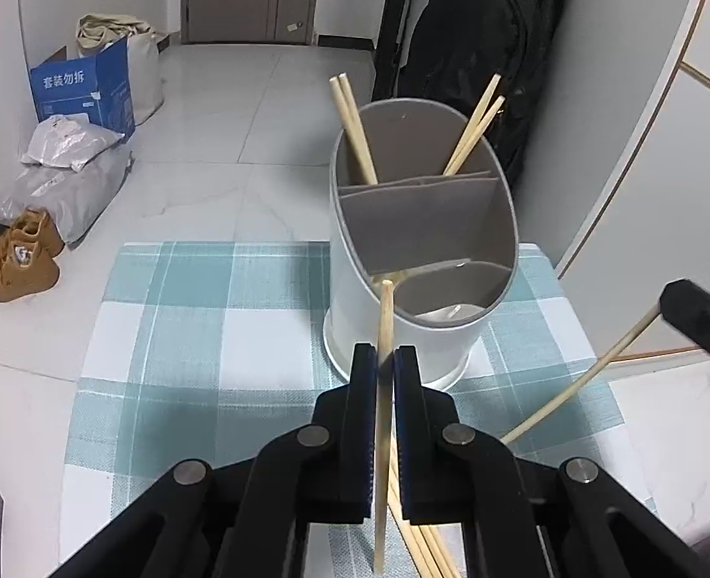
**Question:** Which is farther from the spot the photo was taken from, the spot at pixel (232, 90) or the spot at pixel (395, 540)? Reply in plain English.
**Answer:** The more distant is the spot at pixel (232, 90).

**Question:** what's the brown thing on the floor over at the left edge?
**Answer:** it looks like a pair of brown shoes.

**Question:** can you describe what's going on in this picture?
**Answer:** a black gripper is holding a wooden chopstick upright in front of a divided holder that already has some chopsticks in it. the holder stands on a checked cloth, with more sticks lying nearby. behind it there's a pale tiled floor with bags, a box and shoes along the left side.

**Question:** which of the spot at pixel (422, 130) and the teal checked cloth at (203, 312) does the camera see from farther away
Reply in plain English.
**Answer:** The teal checked cloth at (203, 312) is farther.

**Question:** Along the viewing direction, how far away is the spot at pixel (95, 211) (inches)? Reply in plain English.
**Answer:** It's 35.1 in away.

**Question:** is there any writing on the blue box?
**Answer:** yes, it has white chinese characters printed on its side.

